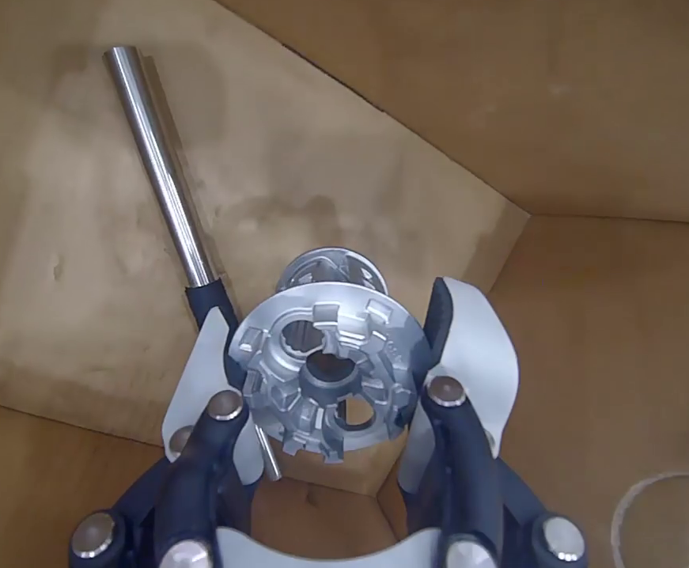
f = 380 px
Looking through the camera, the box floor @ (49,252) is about 17.7cm away.
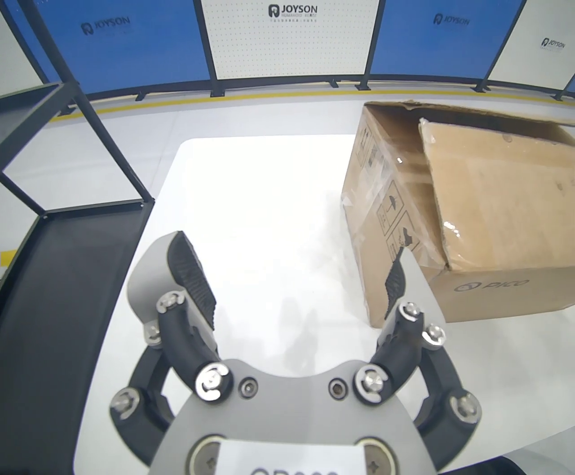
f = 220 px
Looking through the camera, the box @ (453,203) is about 15.3cm away.
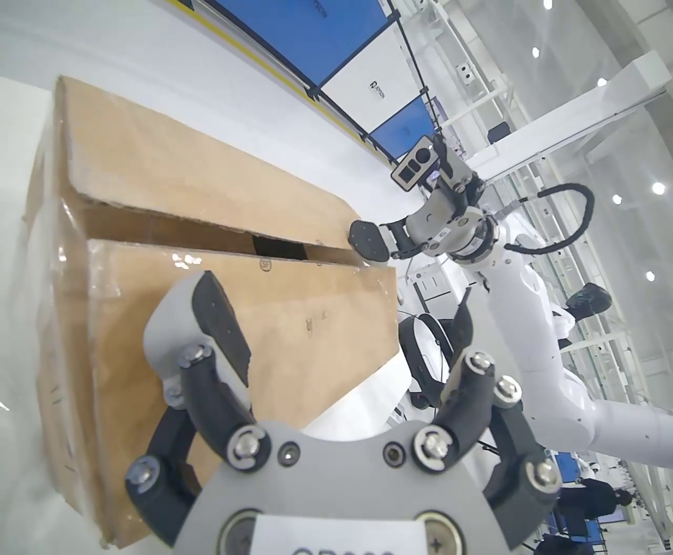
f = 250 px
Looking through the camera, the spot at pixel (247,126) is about 161.7cm away.
